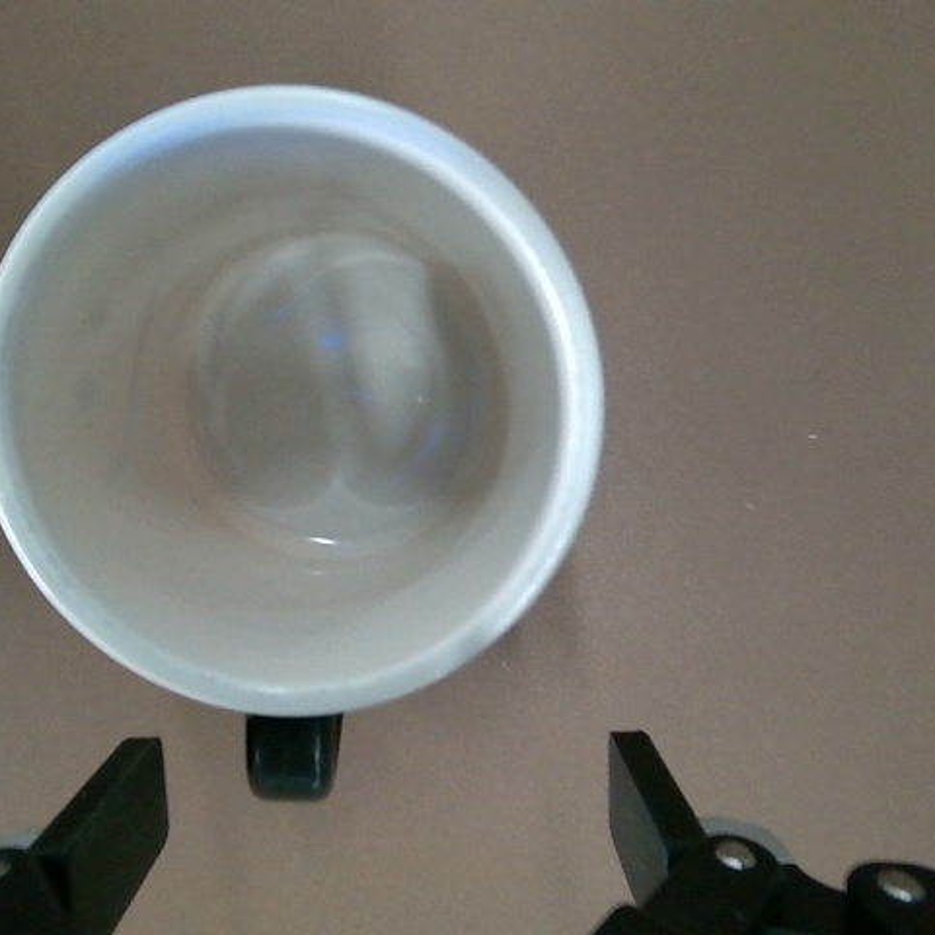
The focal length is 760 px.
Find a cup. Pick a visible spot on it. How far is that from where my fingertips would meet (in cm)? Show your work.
Where the fingertips would meet: pixel (389, 745), depth ≈ 16.4 cm
Cup: pixel (289, 388), depth ≈ 19.7 cm
Ahead = object depth - fingertip depth = 19.7 - 16.4 = 3.3 cm
Right of the fingertips ≈ -2.8 cm
Down from the fingertips ≈ -8.1 cm
Distance = √(ahead² + right² + down²) = √(3.3² + (-2.8)² + (-8.1)²) = 9.2 cm
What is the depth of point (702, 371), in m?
0.203
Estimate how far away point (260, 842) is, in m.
0.211
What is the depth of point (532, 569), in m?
0.116
